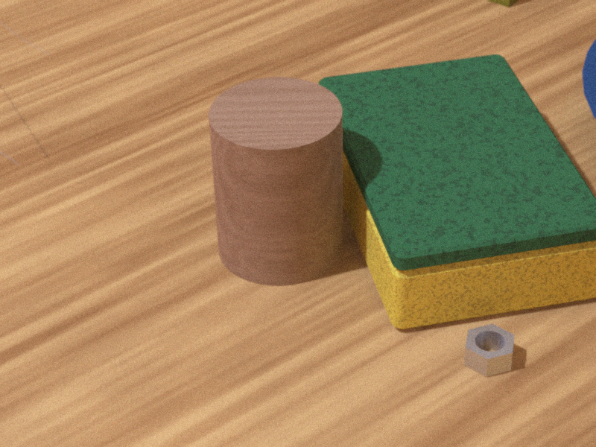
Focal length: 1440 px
Find the distance between pixel (0, 112) and the camera. Answer: 51 centimetres
Kindly provide the distance between the cylinder at (278, 179) and the sponge at (461, 193). Answer: 5 centimetres
What's the distance to pixel (211, 86) from the camera position? Answer: 52 centimetres
Tell me if the nut at (492, 342) is nearer to the camera than 91 centimetres. (Y/N) Answer: Y
Guess how far the sponge at (461, 193) is from the lens. Answer: 42 centimetres
Can you tell how far the cylinder at (278, 179) is from the camera? Answer: 41 centimetres
Distance between the nut at (492, 342) and pixel (389, 436) please Answer: 5 centimetres
